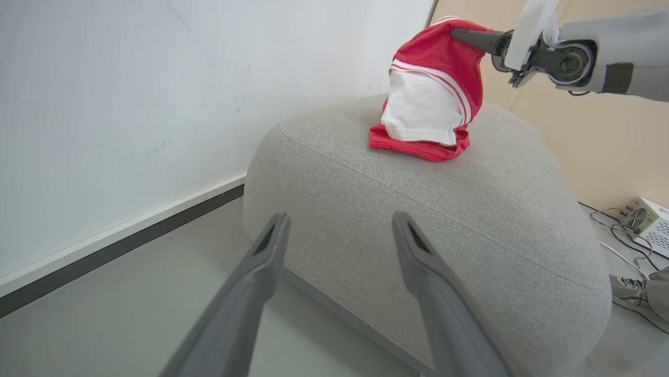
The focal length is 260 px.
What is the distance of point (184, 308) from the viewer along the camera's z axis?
1.510 feet

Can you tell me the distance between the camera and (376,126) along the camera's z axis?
39.6 cm

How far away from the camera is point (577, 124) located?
3.836ft

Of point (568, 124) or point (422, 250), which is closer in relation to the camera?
point (422, 250)

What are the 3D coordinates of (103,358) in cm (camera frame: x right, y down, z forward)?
(-35.1, 24.3, 36.6)

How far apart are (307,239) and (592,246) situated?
387 mm

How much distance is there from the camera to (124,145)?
425 mm

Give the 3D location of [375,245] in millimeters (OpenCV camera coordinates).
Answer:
(55, 63, 341)

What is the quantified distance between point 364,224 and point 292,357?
0.284 meters

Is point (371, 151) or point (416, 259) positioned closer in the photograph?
point (416, 259)

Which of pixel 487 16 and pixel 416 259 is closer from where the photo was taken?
pixel 416 259

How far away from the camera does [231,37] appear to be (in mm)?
498

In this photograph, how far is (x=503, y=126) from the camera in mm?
581

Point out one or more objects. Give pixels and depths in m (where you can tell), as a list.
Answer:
- grey seat [418,210]
- blank white wall [131,105]: 0.407 m
- red-and-white garment [433,79]: 0.338 m

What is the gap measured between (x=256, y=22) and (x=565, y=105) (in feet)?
4.627

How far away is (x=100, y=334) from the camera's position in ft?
1.280

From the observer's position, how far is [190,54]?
0.448m

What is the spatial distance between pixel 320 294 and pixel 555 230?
0.352 metres
